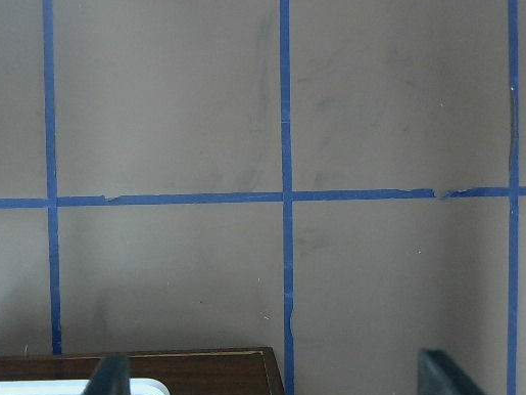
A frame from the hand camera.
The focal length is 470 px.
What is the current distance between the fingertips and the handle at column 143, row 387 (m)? The handle at column 143, row 387 is 0.205 meters away.
